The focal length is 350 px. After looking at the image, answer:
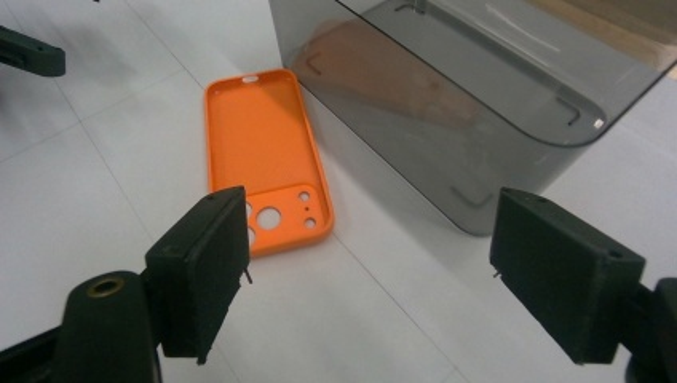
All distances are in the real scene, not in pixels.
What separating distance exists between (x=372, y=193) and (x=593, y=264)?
0.175 meters

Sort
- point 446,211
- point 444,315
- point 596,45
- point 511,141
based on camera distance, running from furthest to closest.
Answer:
point 596,45
point 446,211
point 444,315
point 511,141

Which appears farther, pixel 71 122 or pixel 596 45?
pixel 596 45

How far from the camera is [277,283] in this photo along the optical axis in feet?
0.690

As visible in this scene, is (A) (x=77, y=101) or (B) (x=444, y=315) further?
(A) (x=77, y=101)

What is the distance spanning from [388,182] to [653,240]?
0.170 meters

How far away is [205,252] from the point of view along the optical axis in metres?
0.071

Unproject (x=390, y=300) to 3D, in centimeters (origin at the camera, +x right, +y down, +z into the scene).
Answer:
(3.1, 6.5, 20.4)

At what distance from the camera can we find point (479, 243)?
219mm

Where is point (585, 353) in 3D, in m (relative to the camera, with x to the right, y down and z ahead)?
(0.050, 0.033, 0.069)

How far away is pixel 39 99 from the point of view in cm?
28.3

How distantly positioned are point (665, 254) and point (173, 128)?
1.135 ft

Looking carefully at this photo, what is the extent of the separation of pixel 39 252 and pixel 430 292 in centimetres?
24.7

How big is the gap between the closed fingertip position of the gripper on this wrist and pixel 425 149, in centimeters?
10.1

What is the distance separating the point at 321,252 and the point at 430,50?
0.206 meters

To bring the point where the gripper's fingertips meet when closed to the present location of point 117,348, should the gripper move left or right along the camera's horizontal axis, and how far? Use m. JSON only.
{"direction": "left", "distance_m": 0.041}

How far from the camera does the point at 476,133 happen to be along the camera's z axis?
158mm

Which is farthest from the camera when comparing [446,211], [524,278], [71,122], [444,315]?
[71,122]

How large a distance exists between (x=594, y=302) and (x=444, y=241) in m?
0.155

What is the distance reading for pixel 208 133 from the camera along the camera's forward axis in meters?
0.256

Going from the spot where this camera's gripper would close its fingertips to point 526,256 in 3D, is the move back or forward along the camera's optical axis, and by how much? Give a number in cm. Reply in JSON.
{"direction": "back", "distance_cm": 2.8}

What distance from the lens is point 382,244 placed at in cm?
22.0

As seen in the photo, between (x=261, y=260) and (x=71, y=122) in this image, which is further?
(x=71, y=122)

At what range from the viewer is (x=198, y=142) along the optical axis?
262 mm

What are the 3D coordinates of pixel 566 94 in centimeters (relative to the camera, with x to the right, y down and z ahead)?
(18.4, -7.7, 27.7)

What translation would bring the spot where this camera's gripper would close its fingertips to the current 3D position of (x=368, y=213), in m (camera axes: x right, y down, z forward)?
(0.011, 0.008, 0.119)

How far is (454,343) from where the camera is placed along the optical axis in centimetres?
19.1
